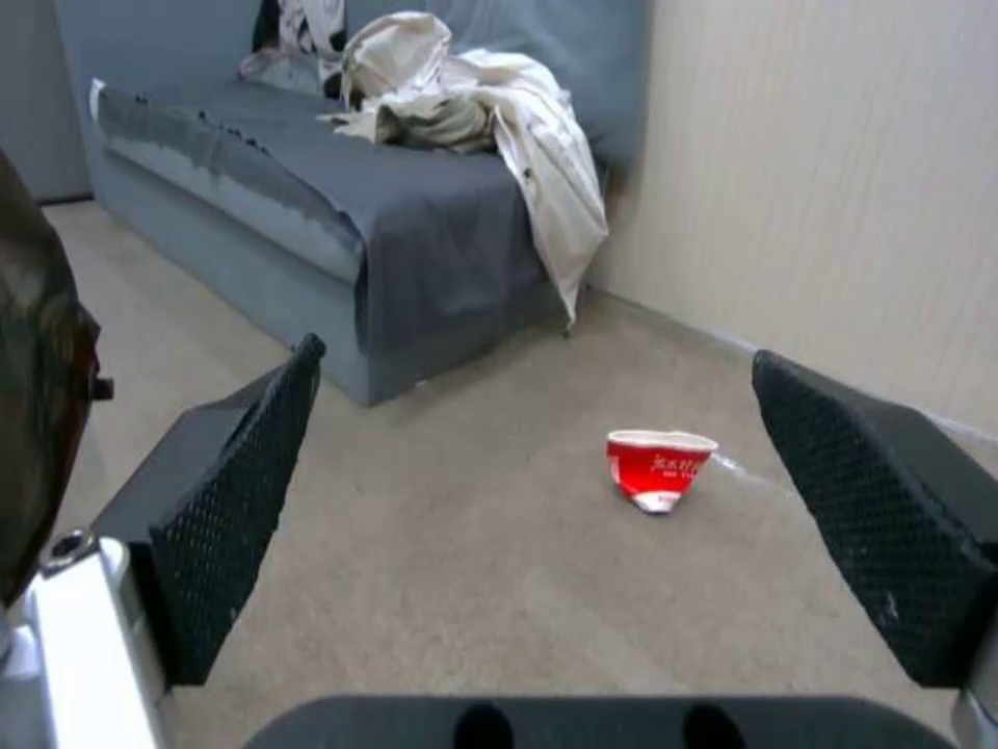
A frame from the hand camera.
- Find the depth of the crushed cup. In centimeters, please. A rough figure will do. Tell me briefly.
- The estimated depth of the crushed cup from the camera is 73 centimetres.
- how big is the crushed cup lengthwise
In centimeters, please. A rough figure will do. Tell me briefly.
- At its longest, the crushed cup measures roughly 13 centimetres.
